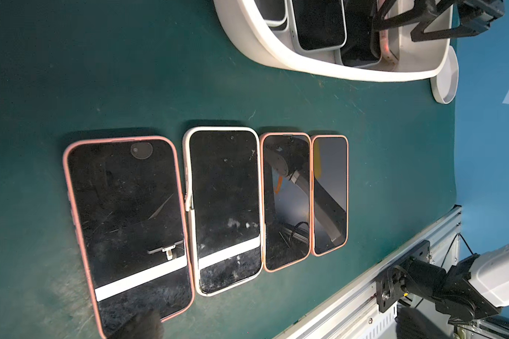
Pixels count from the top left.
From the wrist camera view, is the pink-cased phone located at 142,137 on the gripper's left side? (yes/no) yes
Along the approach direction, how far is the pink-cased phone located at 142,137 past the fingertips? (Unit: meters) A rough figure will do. 0.12 m
